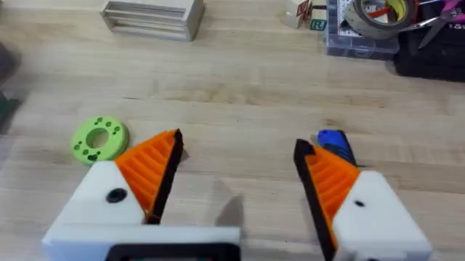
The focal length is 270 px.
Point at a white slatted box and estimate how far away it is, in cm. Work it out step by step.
Location: (152, 14)
Opposite edges: (104, 20), (200, 20)
Size in the image = 200 − 104 = 96 px
True size ≈ 19.7 cm
Distance from the camera = focal length × true size ÷ size in the image = 270 × 19.7 ÷ 96 = 55.4 cm
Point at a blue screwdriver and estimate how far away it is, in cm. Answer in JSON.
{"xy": [334, 141], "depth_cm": 40.8}
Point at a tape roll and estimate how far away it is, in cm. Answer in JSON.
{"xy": [378, 14], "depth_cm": 51.5}
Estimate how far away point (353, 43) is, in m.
0.496
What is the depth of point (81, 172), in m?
0.436
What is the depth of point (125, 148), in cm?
45.3
